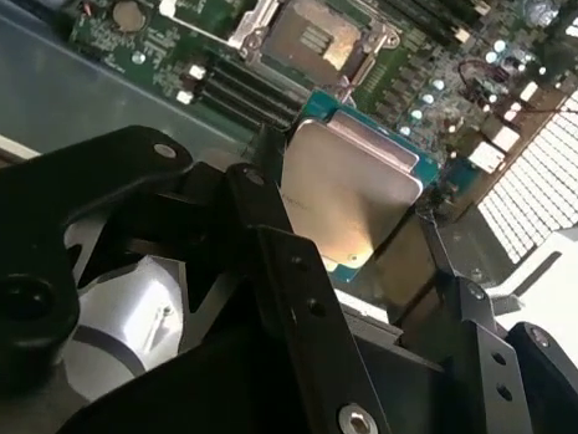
**Question:** How far does the point at (552,46) lie from the point of view of this shot (centimeters)?
**Answer:** Roughly 33.1 cm

**Question:** Please compare the point at (563,129) and the point at (116,321) and say which is nearer to the camera.
**Answer:** The point at (563,129)

**Question:** Guess how far the point at (245,241) is from the lens. (Unit: centimeters)
**Answer:** Roughly 9.1 cm

